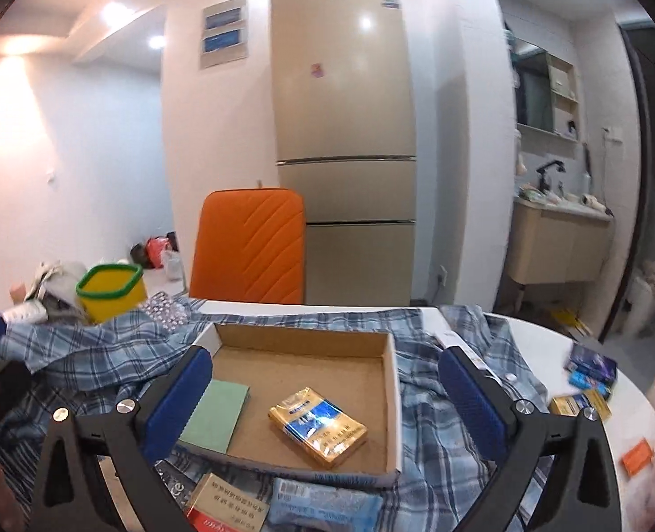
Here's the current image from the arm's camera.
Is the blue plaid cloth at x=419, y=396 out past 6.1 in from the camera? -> yes
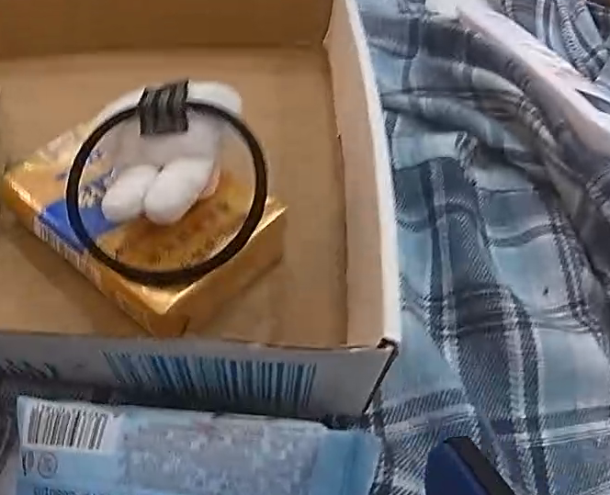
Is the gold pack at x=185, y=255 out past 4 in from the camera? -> yes
